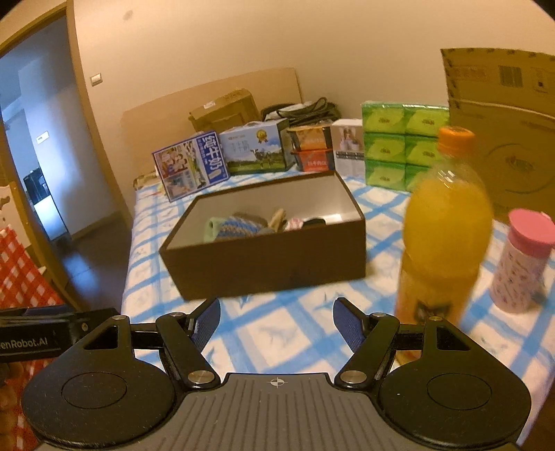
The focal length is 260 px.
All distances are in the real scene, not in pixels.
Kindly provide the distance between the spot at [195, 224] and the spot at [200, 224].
2.8 cm
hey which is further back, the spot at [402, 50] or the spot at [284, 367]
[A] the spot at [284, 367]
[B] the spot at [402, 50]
B
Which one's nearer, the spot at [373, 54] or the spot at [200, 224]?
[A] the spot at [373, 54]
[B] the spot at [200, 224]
B
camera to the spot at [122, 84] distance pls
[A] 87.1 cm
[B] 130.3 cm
B
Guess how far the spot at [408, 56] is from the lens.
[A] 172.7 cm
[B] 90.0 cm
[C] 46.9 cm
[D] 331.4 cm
B
